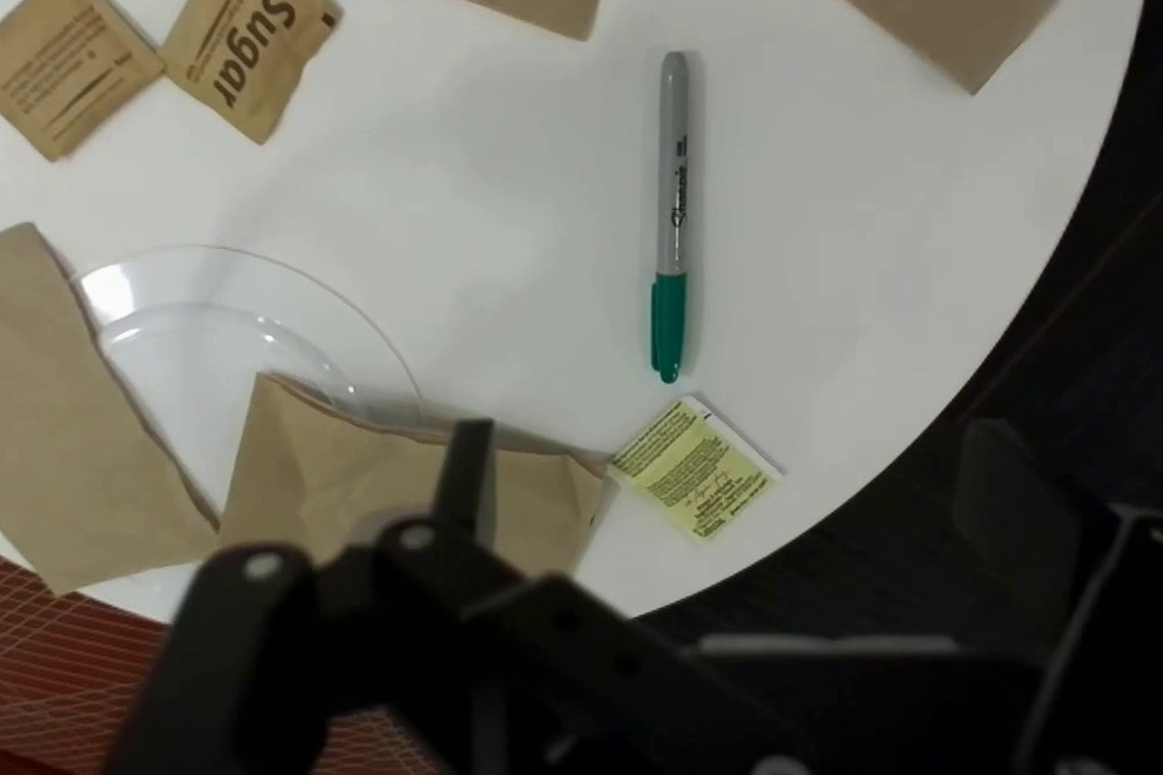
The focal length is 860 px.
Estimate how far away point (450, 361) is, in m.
0.38
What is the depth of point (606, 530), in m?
0.41
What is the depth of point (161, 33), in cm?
32.0
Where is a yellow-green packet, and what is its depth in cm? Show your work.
Position in the image: (697, 466)
Edges: (658, 506), (733, 431)
Size in the image = √((733 - 658)² + (506 - 431)²) = 106 px
Physical size ≈ 5.0 cm
Distance = focal length · physical size / size in the image = 860 · 5.0 / 106 = 40.6 cm
